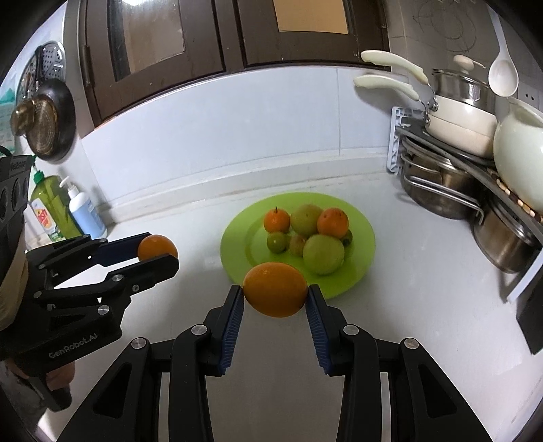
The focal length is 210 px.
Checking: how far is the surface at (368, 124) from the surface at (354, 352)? The distance is about 464 mm.
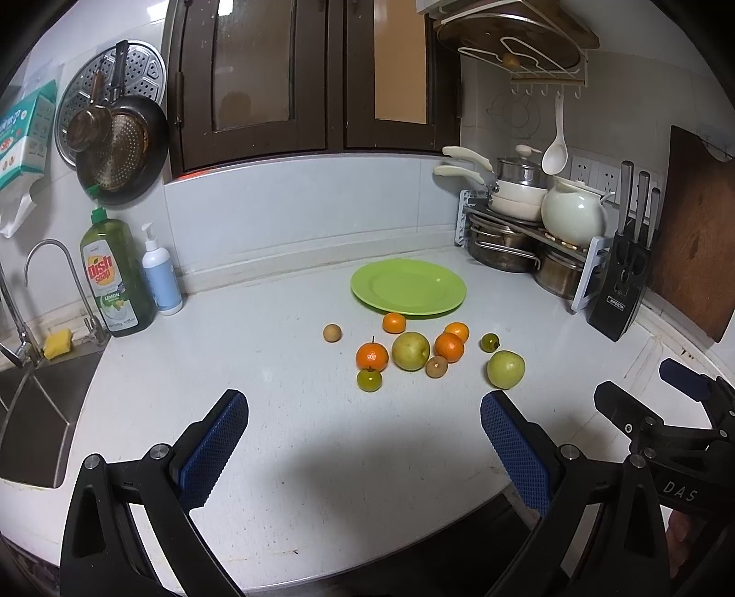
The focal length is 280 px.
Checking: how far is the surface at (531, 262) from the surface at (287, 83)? The distance is about 735 mm.
